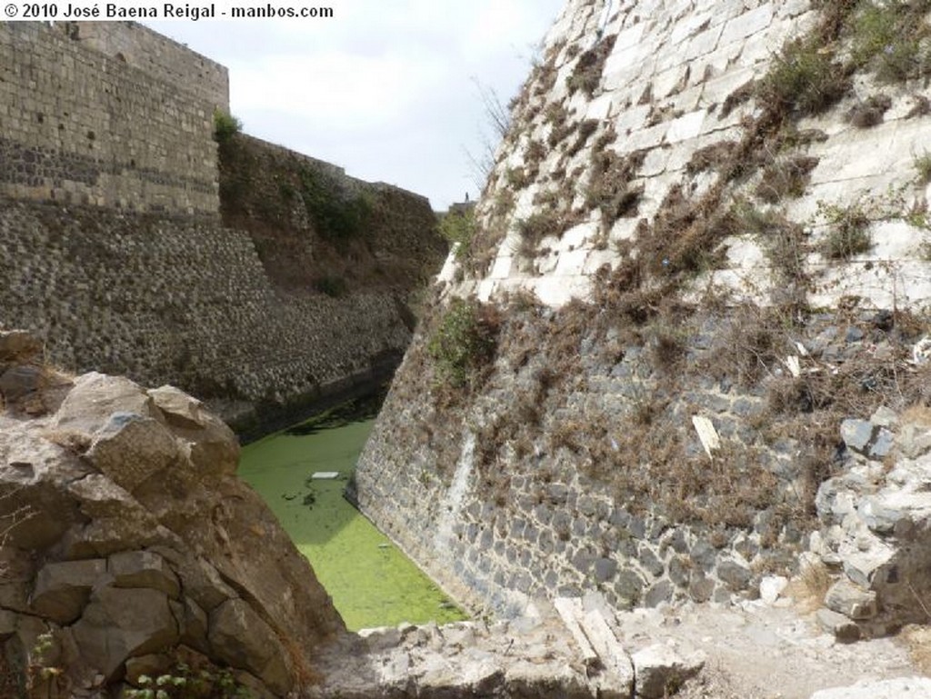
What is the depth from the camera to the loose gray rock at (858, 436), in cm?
443.8
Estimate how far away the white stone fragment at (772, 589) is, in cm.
452.0
